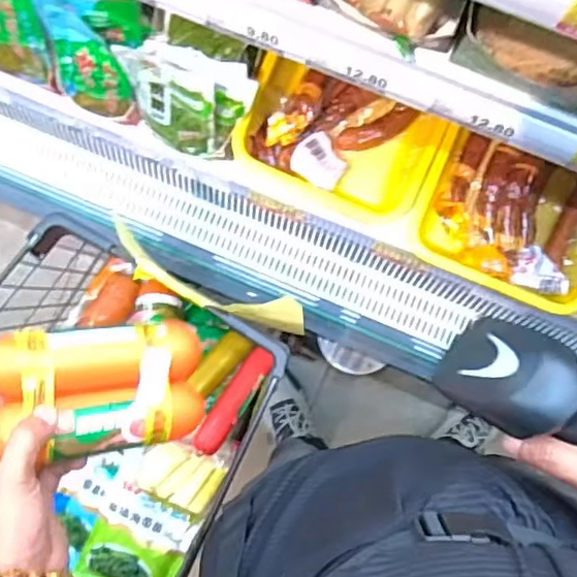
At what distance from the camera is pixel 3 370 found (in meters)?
0.477

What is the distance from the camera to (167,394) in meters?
0.528

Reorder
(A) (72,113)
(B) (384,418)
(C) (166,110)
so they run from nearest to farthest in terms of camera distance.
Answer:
(C) (166,110), (A) (72,113), (B) (384,418)

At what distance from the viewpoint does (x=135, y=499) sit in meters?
0.991

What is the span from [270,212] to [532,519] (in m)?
0.744

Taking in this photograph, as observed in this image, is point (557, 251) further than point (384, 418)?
No

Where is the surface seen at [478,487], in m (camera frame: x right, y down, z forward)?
(0.126, 0.133, 0.424)

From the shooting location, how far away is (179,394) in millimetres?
535

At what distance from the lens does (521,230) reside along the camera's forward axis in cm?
95.1

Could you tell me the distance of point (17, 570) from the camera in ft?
1.396

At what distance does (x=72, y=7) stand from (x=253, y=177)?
0.336 meters

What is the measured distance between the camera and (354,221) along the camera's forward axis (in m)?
0.954

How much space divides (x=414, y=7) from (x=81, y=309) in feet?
2.048

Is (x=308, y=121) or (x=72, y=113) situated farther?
(x=72, y=113)

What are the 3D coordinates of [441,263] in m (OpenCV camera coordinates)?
(0.219, -0.035, 0.925)

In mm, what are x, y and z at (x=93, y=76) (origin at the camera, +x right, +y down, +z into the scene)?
(-284, -308, 942)

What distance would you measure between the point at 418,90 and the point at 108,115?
53.5 centimetres

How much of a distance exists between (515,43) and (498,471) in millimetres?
395

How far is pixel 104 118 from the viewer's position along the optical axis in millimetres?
1020

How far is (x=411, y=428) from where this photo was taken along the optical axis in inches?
54.38

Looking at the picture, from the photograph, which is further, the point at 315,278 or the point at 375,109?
the point at 315,278

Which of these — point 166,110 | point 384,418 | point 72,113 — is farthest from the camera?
point 384,418
